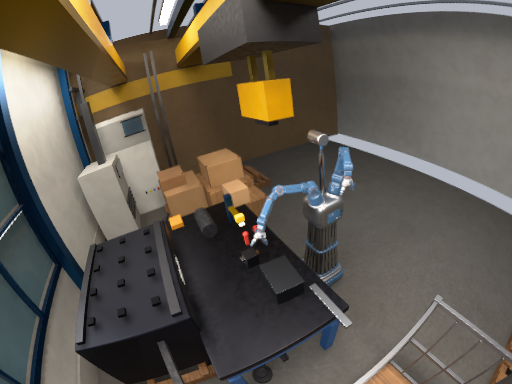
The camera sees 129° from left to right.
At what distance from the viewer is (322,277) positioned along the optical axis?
251.3cm

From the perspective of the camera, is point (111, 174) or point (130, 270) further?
point (111, 174)

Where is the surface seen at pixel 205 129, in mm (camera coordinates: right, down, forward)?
(-1399, -1732, 6014)

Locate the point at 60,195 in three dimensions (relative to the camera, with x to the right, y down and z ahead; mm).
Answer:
(-3160, 57, 2706)

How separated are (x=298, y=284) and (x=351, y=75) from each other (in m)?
7.573

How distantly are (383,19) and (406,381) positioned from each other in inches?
312.96

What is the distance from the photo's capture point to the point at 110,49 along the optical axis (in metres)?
2.312

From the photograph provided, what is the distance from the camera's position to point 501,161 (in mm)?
3097

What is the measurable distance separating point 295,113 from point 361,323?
6499mm

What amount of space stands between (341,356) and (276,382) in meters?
0.704

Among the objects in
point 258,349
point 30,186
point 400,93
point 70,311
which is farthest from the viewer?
point 400,93

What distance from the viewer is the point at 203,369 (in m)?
1.706

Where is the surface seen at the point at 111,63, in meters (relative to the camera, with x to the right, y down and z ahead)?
(-1.925, -1.712, 2.248)

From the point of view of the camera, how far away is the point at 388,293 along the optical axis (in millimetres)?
2295

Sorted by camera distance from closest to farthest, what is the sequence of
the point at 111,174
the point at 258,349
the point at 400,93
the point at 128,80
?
1. the point at 258,349
2. the point at 111,174
3. the point at 128,80
4. the point at 400,93

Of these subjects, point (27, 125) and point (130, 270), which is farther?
point (27, 125)

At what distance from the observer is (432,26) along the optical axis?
3405 millimetres

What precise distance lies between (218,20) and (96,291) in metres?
2.759

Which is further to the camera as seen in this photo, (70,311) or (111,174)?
(111,174)

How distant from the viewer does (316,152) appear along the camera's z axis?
6806 millimetres

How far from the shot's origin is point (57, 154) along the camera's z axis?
2863mm

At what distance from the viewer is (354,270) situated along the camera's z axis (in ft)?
9.031

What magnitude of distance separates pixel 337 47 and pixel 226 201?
7549 millimetres
